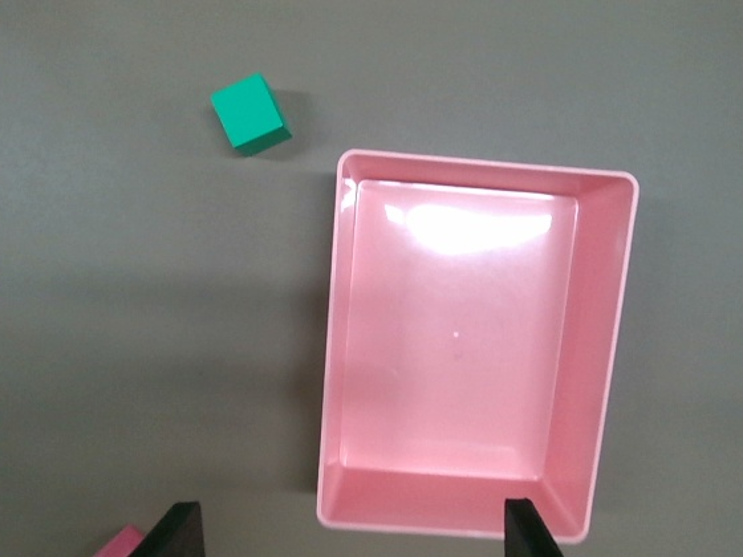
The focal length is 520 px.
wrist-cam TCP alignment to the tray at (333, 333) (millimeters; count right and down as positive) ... [-32, -17]
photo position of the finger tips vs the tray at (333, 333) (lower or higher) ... lower
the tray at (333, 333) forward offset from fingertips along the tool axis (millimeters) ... 272
